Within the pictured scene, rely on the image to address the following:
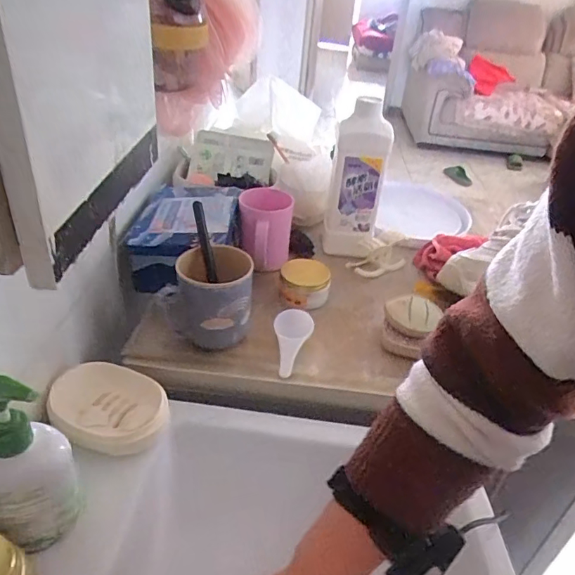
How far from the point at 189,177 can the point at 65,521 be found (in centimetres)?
53.9

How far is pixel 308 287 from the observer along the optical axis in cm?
65.6

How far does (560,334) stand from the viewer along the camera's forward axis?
0.282 m

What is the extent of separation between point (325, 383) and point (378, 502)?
0.635ft

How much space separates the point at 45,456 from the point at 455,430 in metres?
0.310

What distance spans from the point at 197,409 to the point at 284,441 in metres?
0.102

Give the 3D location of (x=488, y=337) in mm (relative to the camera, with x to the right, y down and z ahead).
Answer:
(135, 33, 335)

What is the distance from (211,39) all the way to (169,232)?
23.5cm

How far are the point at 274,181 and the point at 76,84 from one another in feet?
1.126

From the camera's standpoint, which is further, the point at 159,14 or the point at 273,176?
the point at 273,176

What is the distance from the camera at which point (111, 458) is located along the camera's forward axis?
481 millimetres

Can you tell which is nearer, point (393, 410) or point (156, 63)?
point (393, 410)

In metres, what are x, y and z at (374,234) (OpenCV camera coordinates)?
(0.133, -0.081, 0.762)

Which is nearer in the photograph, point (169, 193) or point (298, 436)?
point (298, 436)

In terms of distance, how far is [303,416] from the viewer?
0.569 meters

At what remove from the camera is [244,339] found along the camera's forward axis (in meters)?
0.604

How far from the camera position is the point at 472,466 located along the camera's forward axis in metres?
0.370

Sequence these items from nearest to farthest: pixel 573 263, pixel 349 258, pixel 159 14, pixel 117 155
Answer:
pixel 573 263, pixel 159 14, pixel 349 258, pixel 117 155

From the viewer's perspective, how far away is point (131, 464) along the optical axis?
48.7 centimetres

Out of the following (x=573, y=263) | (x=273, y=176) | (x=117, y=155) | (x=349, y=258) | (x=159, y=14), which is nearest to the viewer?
(x=573, y=263)

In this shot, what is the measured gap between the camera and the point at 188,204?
2.293 feet

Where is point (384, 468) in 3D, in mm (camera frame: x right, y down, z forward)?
(73, 136, 376)

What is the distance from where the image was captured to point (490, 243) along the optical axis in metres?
0.678
